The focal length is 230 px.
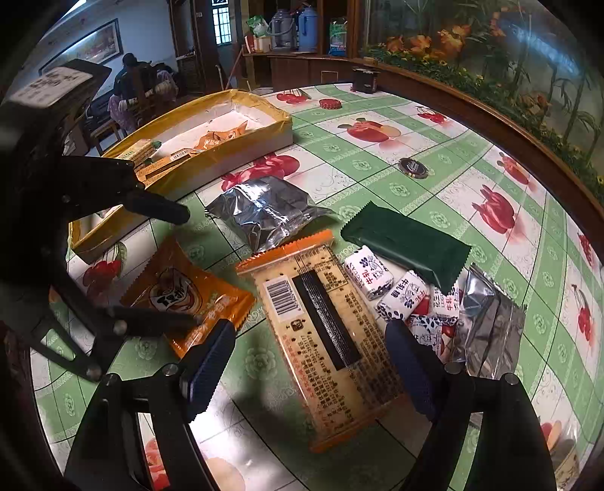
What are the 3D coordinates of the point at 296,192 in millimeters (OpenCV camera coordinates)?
(-10, -53, 176)

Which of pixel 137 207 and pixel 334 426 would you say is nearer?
pixel 334 426

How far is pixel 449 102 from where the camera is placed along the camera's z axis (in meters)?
0.732

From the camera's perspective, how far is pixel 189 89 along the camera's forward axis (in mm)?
2779

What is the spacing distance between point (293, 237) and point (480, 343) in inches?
5.87

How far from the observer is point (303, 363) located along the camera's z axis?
0.110m

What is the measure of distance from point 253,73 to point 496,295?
2.210 metres

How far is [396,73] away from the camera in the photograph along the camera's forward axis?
0.826m

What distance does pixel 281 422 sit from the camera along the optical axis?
0.107 m

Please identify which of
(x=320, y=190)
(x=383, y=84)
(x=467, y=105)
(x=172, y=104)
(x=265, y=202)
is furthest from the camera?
(x=172, y=104)

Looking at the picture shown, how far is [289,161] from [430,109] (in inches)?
14.57

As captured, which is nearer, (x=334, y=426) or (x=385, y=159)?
(x=334, y=426)

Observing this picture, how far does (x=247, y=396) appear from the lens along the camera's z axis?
116 mm

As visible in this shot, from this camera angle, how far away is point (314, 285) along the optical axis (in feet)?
0.436

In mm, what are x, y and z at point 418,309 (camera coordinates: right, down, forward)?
(72, 32, 137)

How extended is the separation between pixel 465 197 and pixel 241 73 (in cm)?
233.3

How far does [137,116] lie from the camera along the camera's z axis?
1.939 m

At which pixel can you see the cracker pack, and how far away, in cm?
[325, 332], 11.8 cm
